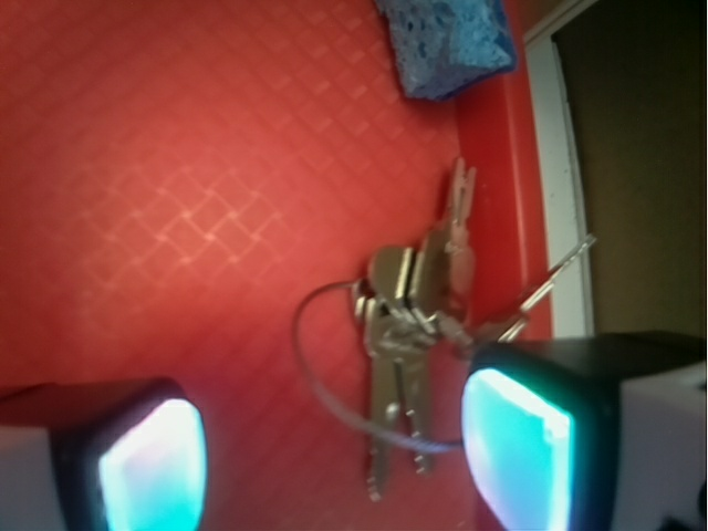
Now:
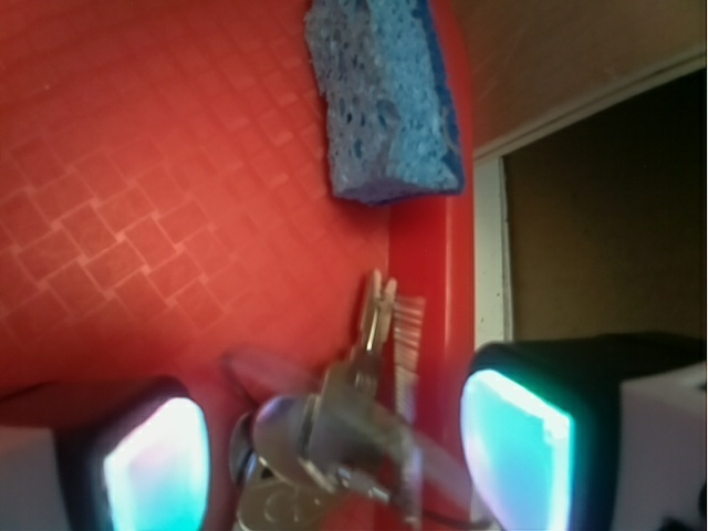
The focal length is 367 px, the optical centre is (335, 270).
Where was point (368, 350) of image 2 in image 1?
[455, 223]
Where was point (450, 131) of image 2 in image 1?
[498, 17]
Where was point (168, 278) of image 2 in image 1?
[293, 178]
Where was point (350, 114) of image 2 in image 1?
[410, 23]
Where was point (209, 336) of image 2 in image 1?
[329, 219]
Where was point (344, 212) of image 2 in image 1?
[416, 111]
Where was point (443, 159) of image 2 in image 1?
[495, 42]
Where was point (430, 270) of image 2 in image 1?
[498, 145]
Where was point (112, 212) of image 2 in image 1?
[246, 134]
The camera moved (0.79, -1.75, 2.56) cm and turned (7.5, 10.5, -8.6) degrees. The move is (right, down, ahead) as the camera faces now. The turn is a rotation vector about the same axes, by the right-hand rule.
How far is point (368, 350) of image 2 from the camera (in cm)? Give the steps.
Same point in image 1: (455, 223)
Lens distortion: small
Without the rotation = (455, 223) rotated by (-7.5, -10.5, 8.6) degrees = (386, 285)
Parallax in y = 285 - 350 = -65 px
Pixels from centre = 285 - 270 = 15 px
Depth = (focal length * move down - pixels from centre * move ahead) / parallax = (367 * (-1.75) - 15 * 2.56) / (-65) = (-642.25 - 38.4) / (-65) = -680.65 / (-65) = 10.5 cm
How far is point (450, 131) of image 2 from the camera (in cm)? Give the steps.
Same point in image 1: (498, 17)
Lens distortion: too large to triangulate
Estimated depth ≈ 8.3 cm
